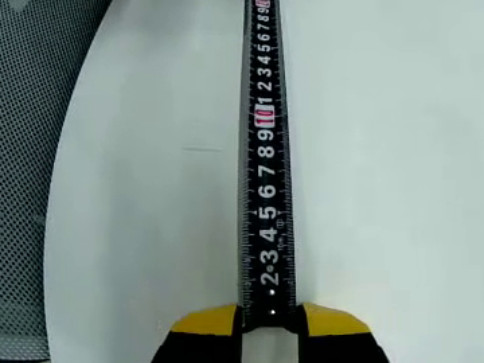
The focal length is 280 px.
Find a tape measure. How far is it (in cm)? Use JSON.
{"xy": [266, 249], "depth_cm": 12.0}
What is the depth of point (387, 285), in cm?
12.5
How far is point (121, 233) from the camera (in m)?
0.144
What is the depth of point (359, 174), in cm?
14.4
